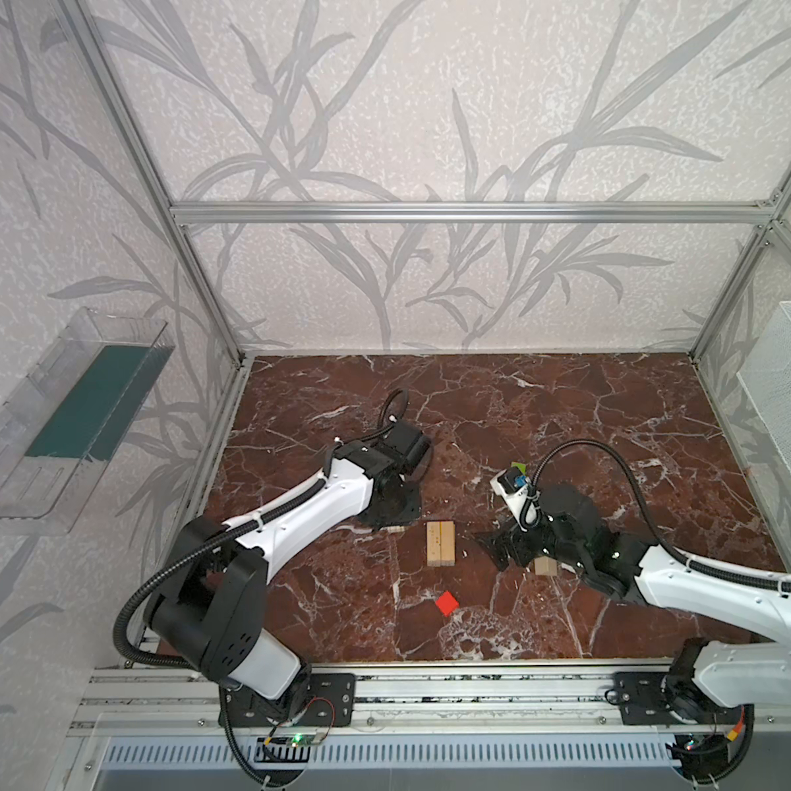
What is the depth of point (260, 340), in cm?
125.4
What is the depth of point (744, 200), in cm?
97.3
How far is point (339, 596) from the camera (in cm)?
86.0
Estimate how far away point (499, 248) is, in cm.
106.3
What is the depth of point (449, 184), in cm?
94.9
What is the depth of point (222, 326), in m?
1.174
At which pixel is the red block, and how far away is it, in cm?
(447, 602), 84.9 cm
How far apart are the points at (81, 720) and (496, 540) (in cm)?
69.4
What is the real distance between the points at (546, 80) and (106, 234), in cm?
78.7
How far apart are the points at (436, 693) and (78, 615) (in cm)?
57.2
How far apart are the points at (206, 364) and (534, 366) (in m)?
0.797
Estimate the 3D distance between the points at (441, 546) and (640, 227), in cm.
77.1
